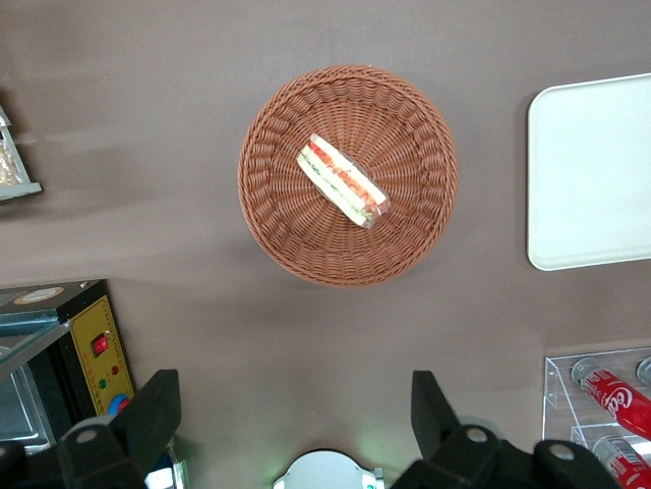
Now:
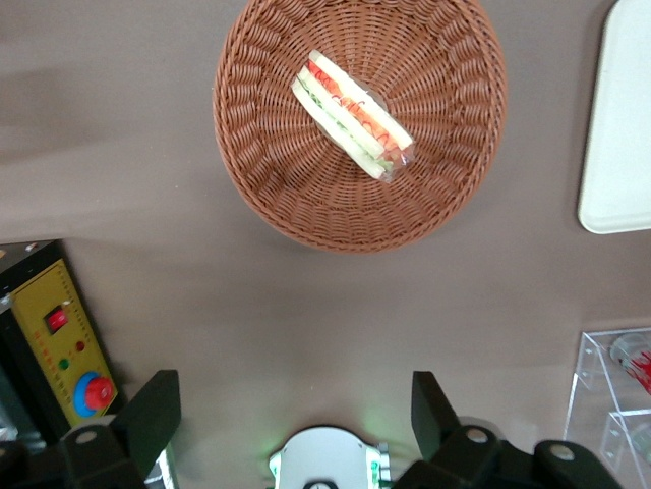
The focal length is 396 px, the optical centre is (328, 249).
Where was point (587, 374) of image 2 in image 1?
[552, 395]
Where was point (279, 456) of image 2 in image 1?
[282, 481]
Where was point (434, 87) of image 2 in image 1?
[405, 158]
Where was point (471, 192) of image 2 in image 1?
[437, 237]
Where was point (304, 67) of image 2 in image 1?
[306, 145]
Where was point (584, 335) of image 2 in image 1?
[547, 360]
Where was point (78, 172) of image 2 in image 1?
[126, 224]
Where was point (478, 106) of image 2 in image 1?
[438, 172]
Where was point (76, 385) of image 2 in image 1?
[111, 404]
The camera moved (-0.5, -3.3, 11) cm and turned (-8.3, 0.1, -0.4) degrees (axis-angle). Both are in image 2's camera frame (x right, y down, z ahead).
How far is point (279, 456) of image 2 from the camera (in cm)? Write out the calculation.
Same point in image 1: (282, 481)
Lens distortion: small
Without the rotation = (282, 481) rotated by (8.3, -0.1, 0.4) degrees = (283, 409)
Shift in y = 409 - 456 = -47 px
Pixels from centre = 409 - 249 = 160 px
Depth = (focal length * move down - pixels from centre * move ahead) / shift = (396 * (-3.3) - 160 * 11) / (-47) = (-1306.8 - 1760) / (-47) = -3066.8 / (-47) = 65.3 cm
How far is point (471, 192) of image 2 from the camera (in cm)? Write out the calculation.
Same point in image 1: (437, 237)
Lens distortion: small
Without the rotation = (437, 237) rotated by (8.3, -0.1, 0.4) degrees = (438, 180)
Shift in x = 438 - 471 = -33 px
Pixels from centre = 438 - 328 = 110 px
Depth = (focal length * move right - pixels from centre * move ahead) / shift = (396 * (-0.5) - 110 * 11) / (-33) = (-198 - 1210) / (-33) = -1408 / (-33) = 42.7 cm
